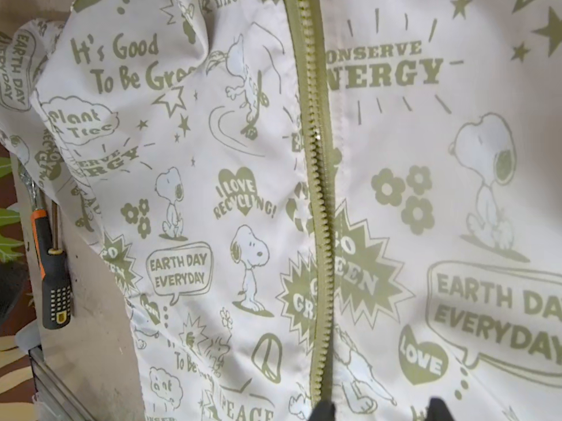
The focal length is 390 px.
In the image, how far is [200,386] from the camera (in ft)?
1.12

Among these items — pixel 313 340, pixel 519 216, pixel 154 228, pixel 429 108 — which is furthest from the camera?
pixel 154 228

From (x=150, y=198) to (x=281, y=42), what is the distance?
0.17 meters

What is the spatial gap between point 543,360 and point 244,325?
0.627ft

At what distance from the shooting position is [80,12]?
0.974 feet

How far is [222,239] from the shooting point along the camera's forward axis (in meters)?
0.29

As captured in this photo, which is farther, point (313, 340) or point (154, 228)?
point (154, 228)

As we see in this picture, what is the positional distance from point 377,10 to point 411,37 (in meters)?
0.02

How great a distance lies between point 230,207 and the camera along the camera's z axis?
27.8 cm

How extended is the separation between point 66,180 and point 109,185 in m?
0.09

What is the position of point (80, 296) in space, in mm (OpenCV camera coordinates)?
(-231, 96, 544)

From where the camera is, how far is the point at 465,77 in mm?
138

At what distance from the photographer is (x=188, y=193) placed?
11.96 inches

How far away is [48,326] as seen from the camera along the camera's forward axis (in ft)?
1.83

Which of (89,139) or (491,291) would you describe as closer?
(491,291)

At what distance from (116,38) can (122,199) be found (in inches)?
4.70

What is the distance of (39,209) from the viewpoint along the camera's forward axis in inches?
22.22

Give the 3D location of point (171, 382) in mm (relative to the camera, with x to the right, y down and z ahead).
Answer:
(-89, 138, 371)

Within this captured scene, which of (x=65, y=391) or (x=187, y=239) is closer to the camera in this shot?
(x=187, y=239)

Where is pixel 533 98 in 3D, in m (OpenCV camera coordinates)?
(0.088, -0.037, 0.119)

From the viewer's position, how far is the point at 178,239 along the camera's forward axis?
319 millimetres

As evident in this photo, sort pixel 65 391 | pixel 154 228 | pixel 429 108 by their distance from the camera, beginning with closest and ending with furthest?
pixel 429 108
pixel 154 228
pixel 65 391

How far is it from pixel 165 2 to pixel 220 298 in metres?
0.19
